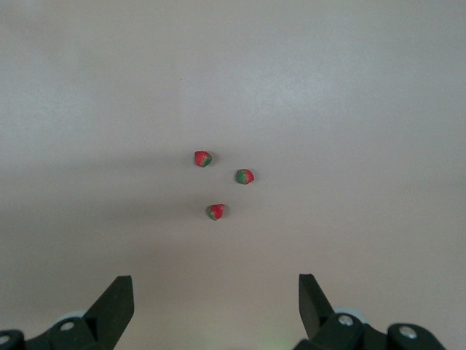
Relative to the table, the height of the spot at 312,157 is 0mm.
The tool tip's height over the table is 446mm.
